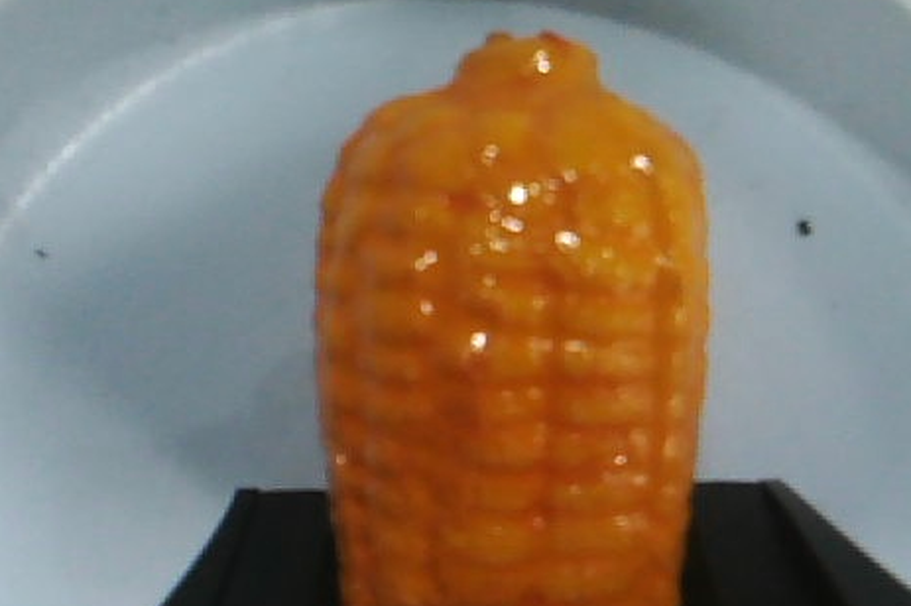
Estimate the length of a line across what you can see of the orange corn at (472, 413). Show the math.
Real span ≈ 3.7 cm
Opposite edges: (321, 413), (699, 413)
Apparent span = 699 − 321 = 378 px
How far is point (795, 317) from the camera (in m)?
0.132
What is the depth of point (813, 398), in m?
0.133
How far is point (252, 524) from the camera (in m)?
0.101
